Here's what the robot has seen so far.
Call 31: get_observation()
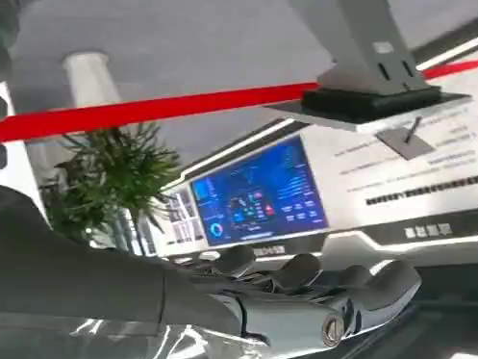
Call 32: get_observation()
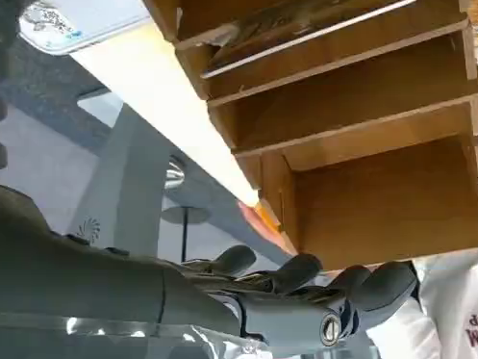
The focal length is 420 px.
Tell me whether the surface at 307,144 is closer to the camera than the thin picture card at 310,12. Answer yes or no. No
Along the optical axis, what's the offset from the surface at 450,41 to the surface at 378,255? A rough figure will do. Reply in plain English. 5 cm behind.
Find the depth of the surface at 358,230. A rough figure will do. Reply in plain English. I'd say 22 cm.
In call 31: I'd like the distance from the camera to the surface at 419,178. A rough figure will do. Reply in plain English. Roughly 547 cm.
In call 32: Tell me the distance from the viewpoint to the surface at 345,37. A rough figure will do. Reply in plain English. That's 15 cm.
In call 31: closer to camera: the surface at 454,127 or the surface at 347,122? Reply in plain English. The surface at 347,122 is closest.
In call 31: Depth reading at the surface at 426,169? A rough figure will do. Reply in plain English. It's 537 cm away.
